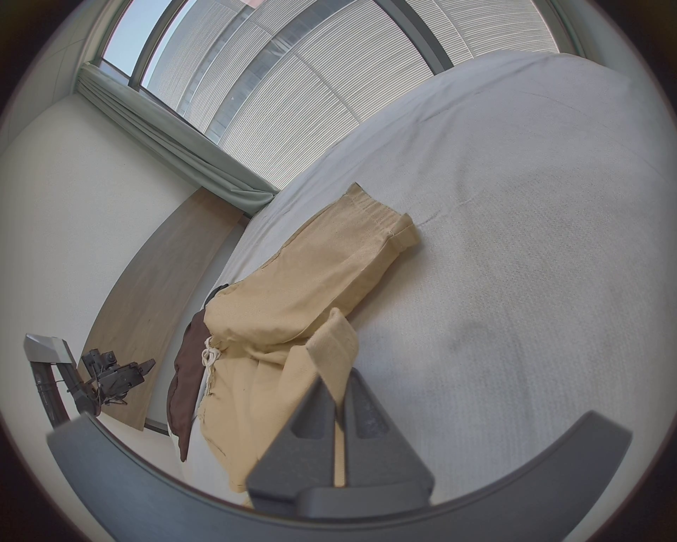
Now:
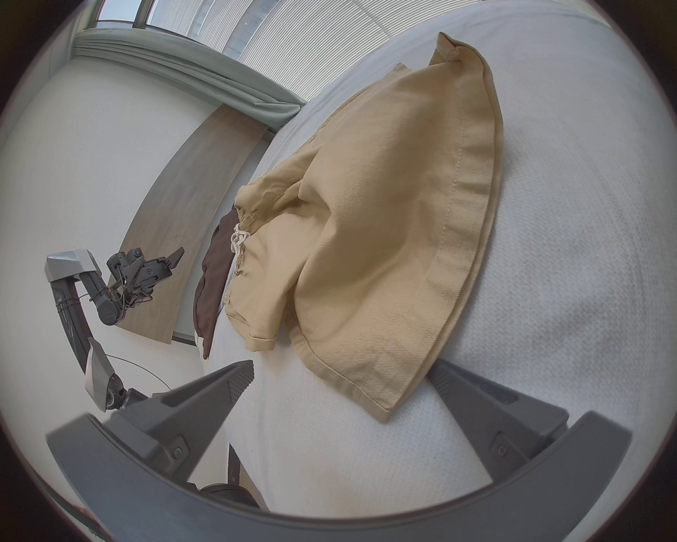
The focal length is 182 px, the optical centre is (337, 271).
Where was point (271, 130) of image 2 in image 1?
[246, 215]
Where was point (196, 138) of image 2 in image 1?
[174, 220]
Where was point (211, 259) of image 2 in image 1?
[183, 362]
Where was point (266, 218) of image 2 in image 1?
[234, 349]
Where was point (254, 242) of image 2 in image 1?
[223, 369]
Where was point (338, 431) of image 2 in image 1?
out of view
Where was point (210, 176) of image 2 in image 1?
[185, 261]
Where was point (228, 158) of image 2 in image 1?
[204, 242]
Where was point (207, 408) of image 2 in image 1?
on the gripper
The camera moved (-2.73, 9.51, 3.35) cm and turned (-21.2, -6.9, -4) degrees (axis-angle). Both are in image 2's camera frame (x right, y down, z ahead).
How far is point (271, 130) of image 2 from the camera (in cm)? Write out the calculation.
Same point in image 1: (246, 215)
Lens distortion: too large to triangulate
Estimated depth ≈ 107.0 cm
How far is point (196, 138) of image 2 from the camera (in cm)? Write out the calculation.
Same point in image 1: (174, 220)
Lens distortion: too large to triangulate
Estimated depth ≈ 75.9 cm
